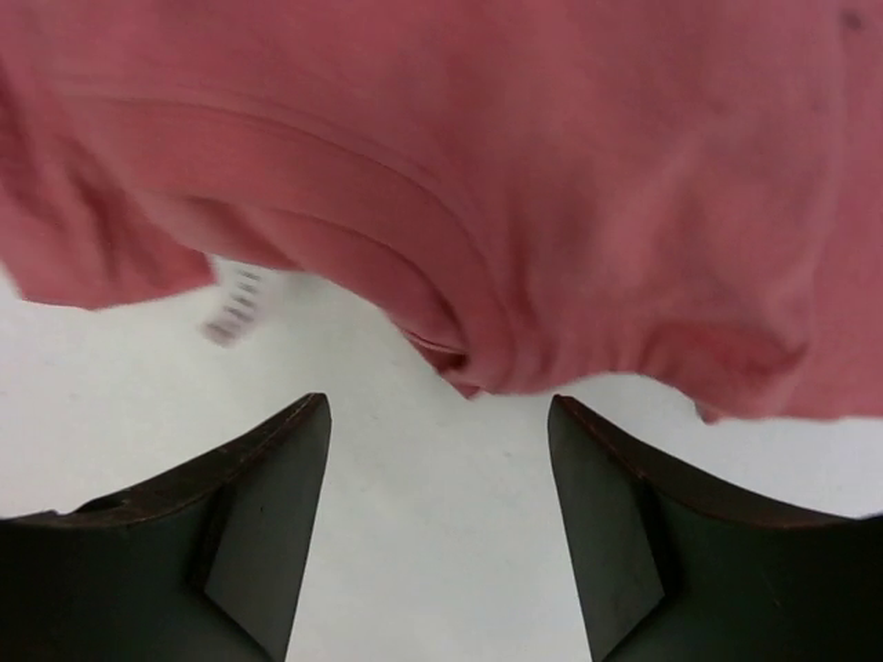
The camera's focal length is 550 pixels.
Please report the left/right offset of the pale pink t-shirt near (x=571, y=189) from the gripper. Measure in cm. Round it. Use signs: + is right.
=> 4
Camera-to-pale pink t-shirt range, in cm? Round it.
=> 17
